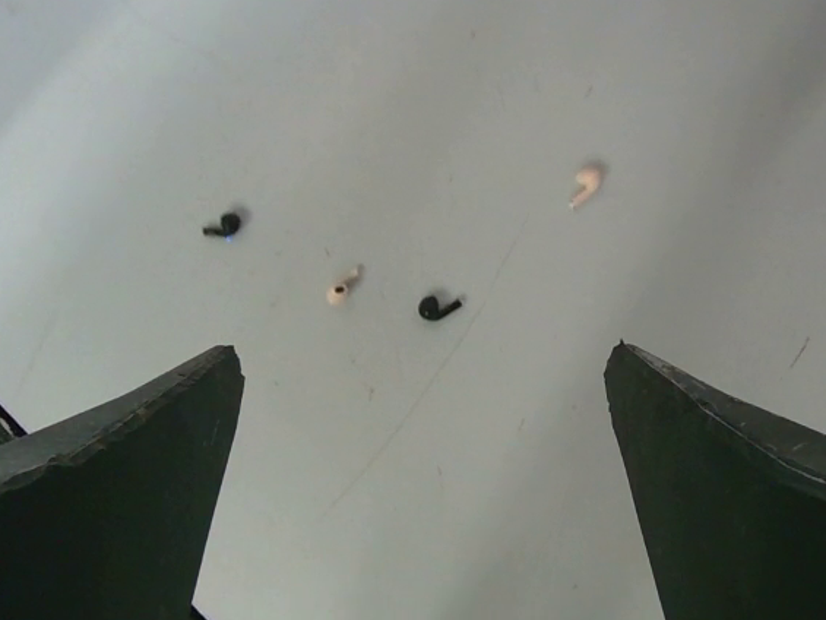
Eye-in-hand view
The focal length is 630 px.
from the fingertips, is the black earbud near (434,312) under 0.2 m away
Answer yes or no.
No.

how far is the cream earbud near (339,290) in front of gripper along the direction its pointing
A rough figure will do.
Projected onto the approach axis, the distance from the fingertips to the cream earbud near (339,290) comes to 0.21 m.

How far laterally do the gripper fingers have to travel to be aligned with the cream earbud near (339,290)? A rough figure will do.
Measured sideways from the fingers, the position of the cream earbud near (339,290) is 0.06 m to the left.

